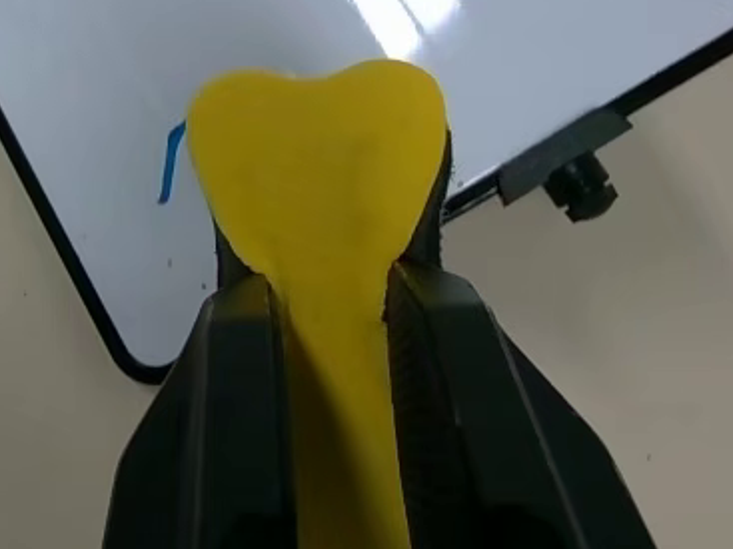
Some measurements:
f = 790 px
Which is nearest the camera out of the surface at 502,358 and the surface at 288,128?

the surface at 502,358

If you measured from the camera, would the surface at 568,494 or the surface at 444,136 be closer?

the surface at 568,494

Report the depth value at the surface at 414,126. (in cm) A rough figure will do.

10 cm

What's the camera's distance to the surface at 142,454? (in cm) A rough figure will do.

7 cm

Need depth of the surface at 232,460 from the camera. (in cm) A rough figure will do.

6 cm

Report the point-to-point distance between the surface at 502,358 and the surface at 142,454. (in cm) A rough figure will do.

3 cm

